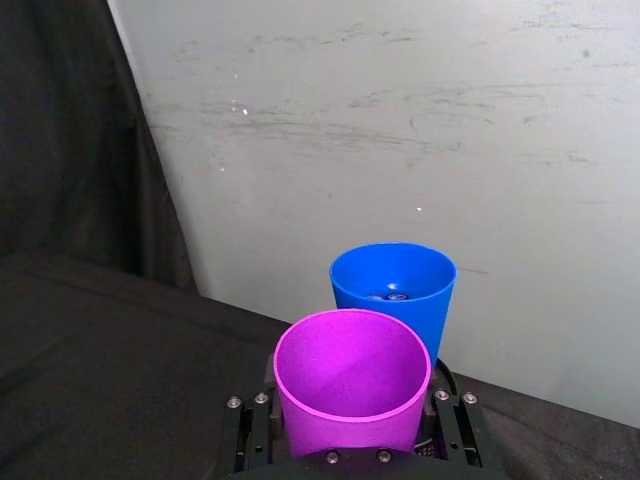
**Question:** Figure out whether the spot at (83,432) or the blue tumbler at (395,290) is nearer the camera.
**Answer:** The blue tumbler at (395,290)

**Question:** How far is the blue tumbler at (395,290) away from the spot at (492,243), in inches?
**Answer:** About 15.2 inches

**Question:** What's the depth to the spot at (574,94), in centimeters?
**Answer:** About 43.5 centimeters

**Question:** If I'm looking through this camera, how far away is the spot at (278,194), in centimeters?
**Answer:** About 73.5 centimeters

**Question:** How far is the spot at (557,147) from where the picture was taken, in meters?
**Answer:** About 0.466 meters

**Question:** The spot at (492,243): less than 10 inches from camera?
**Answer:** No

